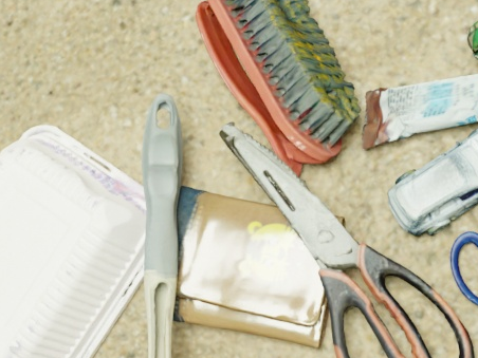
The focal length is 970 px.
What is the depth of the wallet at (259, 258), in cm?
63.2
